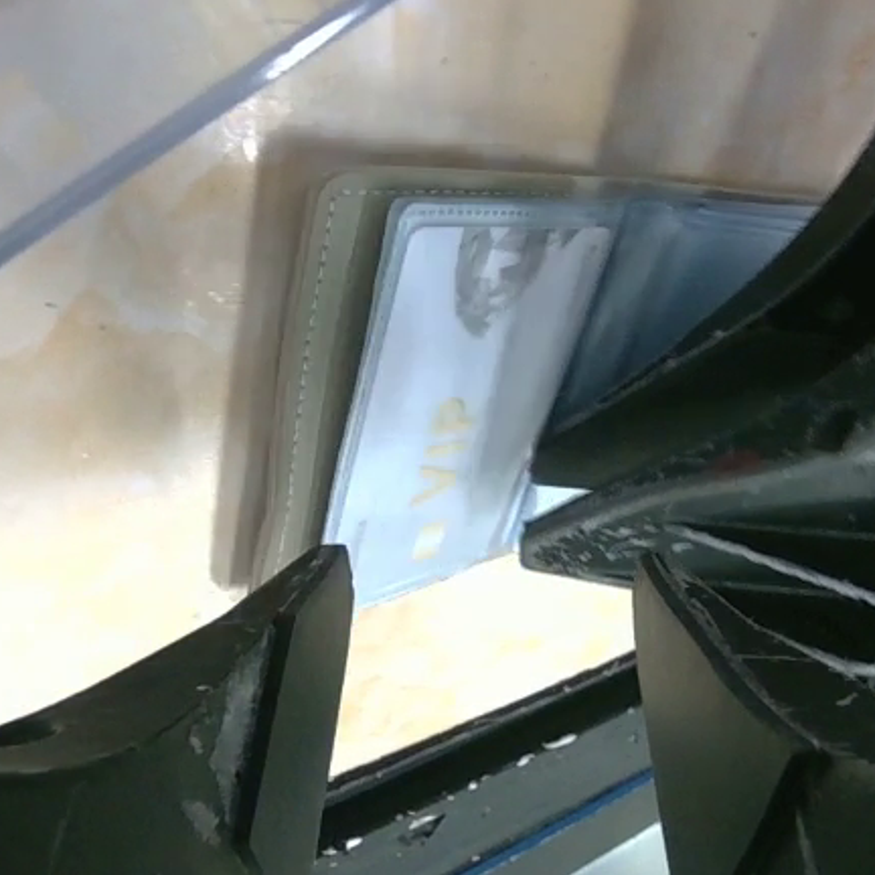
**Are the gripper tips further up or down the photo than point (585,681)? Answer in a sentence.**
The gripper tips are further up in the photo.

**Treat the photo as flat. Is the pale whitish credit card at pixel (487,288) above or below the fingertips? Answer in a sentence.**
In the photo, the pale whitish credit card at pixel (487,288) is above the fingertips.

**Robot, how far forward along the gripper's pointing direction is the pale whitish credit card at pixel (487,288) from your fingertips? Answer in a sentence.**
The gripper's remaining advance to be level with the pale whitish credit card at pixel (487,288) is 2.3 inches.

